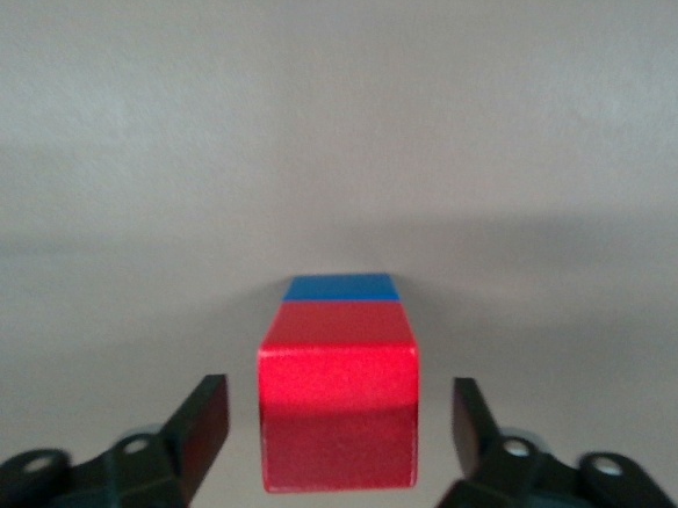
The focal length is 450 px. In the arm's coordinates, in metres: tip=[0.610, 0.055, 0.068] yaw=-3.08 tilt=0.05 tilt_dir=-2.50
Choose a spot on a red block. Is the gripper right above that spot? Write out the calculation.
Red block: pixel (339, 408)
Going straight down, the gripper lands at: (344, 394)
Gap right in the picture: about 0.000 m
Gap up in the picture: about 0.009 m (measured in the arm's xy plane; from this camera angle, the point appears below the landing spot)
Picture right, in the arm's axes = (cos(yaw), sin(yaw)) = (cos(-3.08), sin(-3.08)) = (-0.998, -0.062)
Picture up, in the arm's axes = (-sin(yaw), cos(yaw)) = (0.062, -0.998)
Move = gap right * picture right + gap up * picture up = 0.000 * (-0.998, -0.062) + 0.009 * (0.062, -0.998) = (0.001, -0.009) m
New position = tip + move = (0.610, 0.055) + (0.001, -0.009) = (0.611, 0.046) m
Distance to move = sqrt(0.001^2 + (-0.009)^2) = 0.009 m
Lined up (within 0.02 m)? 0.009 < 0.02, so yes
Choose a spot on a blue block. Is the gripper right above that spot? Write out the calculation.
Blue block: pixel (341, 288)
Going straight down, the gripper lands at: (344, 394)
Gap right in the picture: about -0.001 m
Gap up in the picture: about 0.030 m
Picture right, in the arm's axes = (cos(yaw), sin(yaw)) = (cos(-3.08), sin(-3.08)) = (-0.998, -0.062)
Picture up, in the arm's axes = (-sin(yaw), cos(yaw)) = (0.062, -0.998)
Move = gap right * picture right + gap up * picture up = -0.001 * (-0.998, -0.062) + 0.030 * (0.062, -0.998) = (0.003, -0.030) m
New position = tip + move = (0.610, 0.055) + (0.003, -0.030) = (0.613, 0.025) m
Distance to move = sqrt(0.003^2 + (-0.030)^2) = 0.030 m
Lined up (within 0.02 m)? 0.030 >= 0.02, so no
